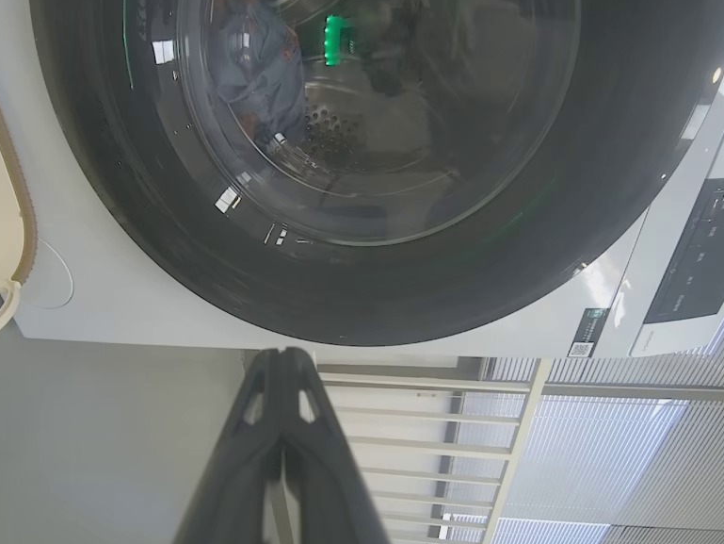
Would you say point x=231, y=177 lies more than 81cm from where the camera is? No
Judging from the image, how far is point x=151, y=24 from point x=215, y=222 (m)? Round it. Around 0.16m
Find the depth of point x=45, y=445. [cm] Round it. Around 59cm
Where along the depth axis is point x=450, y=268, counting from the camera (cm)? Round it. Around 42cm
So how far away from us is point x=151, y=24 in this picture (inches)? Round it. Around 13in
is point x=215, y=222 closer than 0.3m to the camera No
